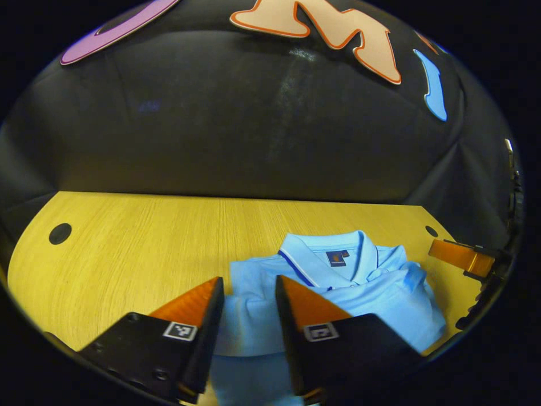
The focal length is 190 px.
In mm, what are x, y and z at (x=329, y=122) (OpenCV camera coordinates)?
(92, -137, 241)

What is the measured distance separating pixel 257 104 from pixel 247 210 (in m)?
0.17

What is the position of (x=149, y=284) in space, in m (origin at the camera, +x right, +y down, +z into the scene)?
(-0.119, 0.093, 0.135)

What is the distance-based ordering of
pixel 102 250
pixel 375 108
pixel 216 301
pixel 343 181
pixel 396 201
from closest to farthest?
pixel 216 301 → pixel 102 250 → pixel 375 108 → pixel 343 181 → pixel 396 201

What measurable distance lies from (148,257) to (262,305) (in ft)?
0.44

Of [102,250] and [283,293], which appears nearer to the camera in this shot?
[283,293]

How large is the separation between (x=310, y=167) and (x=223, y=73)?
0.671ft

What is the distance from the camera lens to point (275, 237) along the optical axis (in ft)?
0.78

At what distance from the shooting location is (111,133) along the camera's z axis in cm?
16.5

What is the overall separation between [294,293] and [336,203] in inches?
10.78

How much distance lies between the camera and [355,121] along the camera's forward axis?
246 millimetres

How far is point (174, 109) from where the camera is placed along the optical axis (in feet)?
0.59

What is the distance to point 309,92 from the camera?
20.6 centimetres

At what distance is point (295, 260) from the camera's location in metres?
0.20

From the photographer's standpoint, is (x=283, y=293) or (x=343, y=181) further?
(x=343, y=181)

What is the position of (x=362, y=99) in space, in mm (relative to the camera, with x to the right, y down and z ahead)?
(153, -187, 221)

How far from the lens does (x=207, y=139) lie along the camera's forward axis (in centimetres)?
22.0

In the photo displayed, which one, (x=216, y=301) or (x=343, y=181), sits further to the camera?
(x=343, y=181)

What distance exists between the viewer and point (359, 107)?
0.754ft

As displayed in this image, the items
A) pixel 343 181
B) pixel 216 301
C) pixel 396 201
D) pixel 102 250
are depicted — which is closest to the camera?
pixel 216 301

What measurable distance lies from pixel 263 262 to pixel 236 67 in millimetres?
270

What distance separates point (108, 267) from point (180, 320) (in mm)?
145

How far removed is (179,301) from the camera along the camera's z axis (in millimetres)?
87
